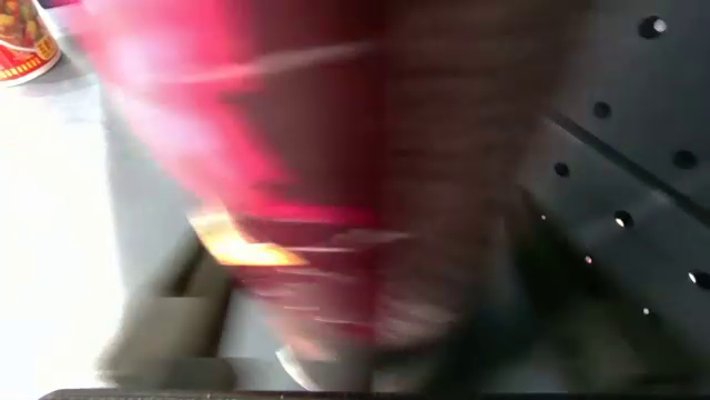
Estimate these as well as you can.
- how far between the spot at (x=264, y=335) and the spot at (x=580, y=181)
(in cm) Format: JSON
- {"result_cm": 13.7}
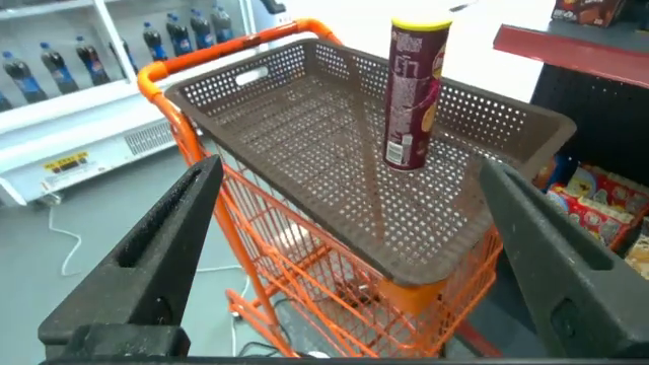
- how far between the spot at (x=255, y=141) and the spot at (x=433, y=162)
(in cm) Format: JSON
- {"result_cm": 27.4}
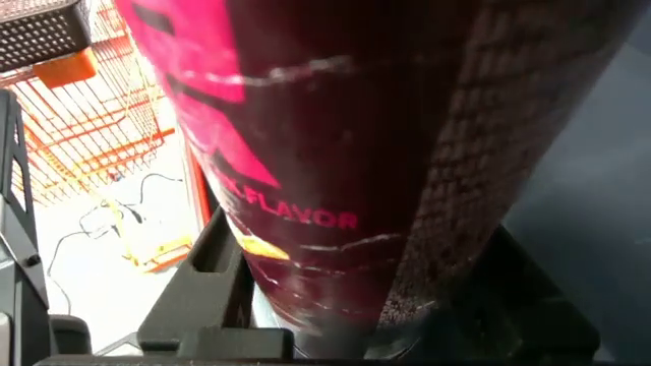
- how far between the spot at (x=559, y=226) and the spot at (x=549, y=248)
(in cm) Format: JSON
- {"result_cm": 1.6}
